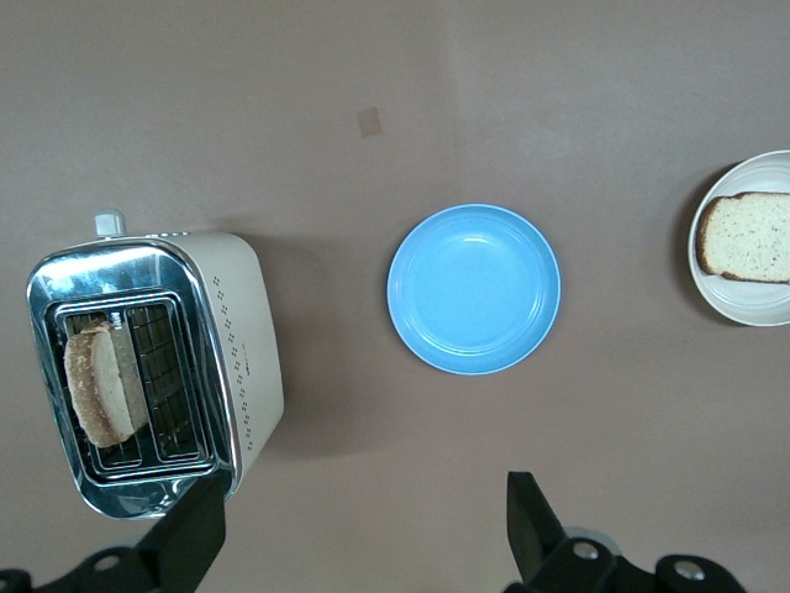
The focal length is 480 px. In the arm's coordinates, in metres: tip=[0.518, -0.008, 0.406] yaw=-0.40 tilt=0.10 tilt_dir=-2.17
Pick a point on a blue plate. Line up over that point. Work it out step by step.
Blue plate: at (473, 284)
Spot straight below the gripper: (396, 291)
Offset right in the image ~ 0.090 m
Offset up in the image ~ 0.005 m
Image right, in the arm's axes = (cos(yaw), sin(yaw)) = (cos(-0.40), sin(-0.40)) = (0.921, -0.389)
Image up, in the arm's axes = (-sin(yaw), cos(yaw)) = (0.389, 0.921)
Move = offset right * image right + offset up * image up = 0.090 * (0.921, -0.389) + 0.005 * (0.389, 0.921) = (0.085, -0.030) m
Target = tip + move = (0.518, -0.008) + (0.085, -0.030) = (0.603, -0.038) m
Length of the move = sqrt(0.085**2 + (-0.030)**2) = 0.090 m
Lined up to begin with (within 0.02 m)? 0.090 >= 0.02, so no
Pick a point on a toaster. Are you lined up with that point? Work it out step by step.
Toaster: at (185, 293)
Spot straight below the gripper: (396, 291)
Offset right in the image ~ -0.169 m
Offset up in the image ~ 0.030 m
Image right, in the arm's axes = (cos(yaw), sin(yaw)) = (cos(-0.40), sin(-0.40)) = (0.921, -0.389)
Image up, in the arm's axes = (-sin(yaw), cos(yaw)) = (0.389, 0.921)
Move = offset right * image right + offset up * image up = -0.169 * (0.921, -0.389) + 0.030 * (0.389, 0.921) = (-0.144, 0.093) m
Target = tip + move = (0.518, -0.008) + (-0.144, 0.093) = (0.374, 0.085) m
Length of the move = sqrt((-0.144)**2 + 0.093**2) = 0.171 m
Lined up (within 0.02 m)? 0.171 >= 0.02, so no
